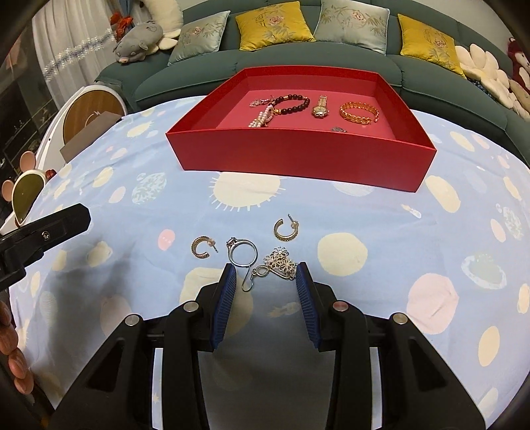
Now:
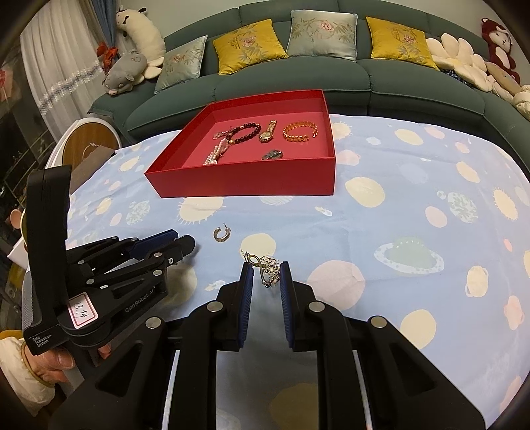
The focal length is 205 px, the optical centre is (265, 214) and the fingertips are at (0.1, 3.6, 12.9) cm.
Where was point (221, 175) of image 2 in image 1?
[276, 144]
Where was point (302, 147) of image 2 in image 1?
[367, 130]
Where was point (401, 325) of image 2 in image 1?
[479, 343]
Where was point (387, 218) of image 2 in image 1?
[466, 227]
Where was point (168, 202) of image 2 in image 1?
[195, 176]
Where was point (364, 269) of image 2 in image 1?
[456, 283]
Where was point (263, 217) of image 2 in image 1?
[341, 210]
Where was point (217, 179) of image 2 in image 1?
[271, 150]
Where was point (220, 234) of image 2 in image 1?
[283, 229]
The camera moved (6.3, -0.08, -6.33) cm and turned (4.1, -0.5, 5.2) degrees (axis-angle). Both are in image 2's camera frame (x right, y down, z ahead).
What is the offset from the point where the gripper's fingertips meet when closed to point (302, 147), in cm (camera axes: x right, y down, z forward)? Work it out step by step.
Same point in image 1: (367, 130)
Lens distortion: too large to triangulate
Depth ≈ 28.3 cm
Right of the camera ≈ 5.5 cm
Down from the camera ≈ -9.9 cm
From the fingertips = (right, down, depth) − fingertips = (5.5, -9.9, 28.3) − (0.1, 3.6, 12.9) = (5.4, -13.5, 15.4) cm
If I closed now, would that point be between the fingertips? no
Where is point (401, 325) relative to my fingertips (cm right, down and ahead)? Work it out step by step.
Same point in image 1: (479, 343)
Lens distortion: too large to triangulate
Depth ≈ 11.3 cm
Right of the camera ≈ 10.5 cm
Down from the camera ≈ 8.6 cm
From the fingertips = (right, down, depth) − fingertips = (10.5, 8.6, 11.3) − (0.1, 3.6, 12.9) = (10.4, 5.0, -1.6) cm
If I closed now, would that point be between the fingertips? no
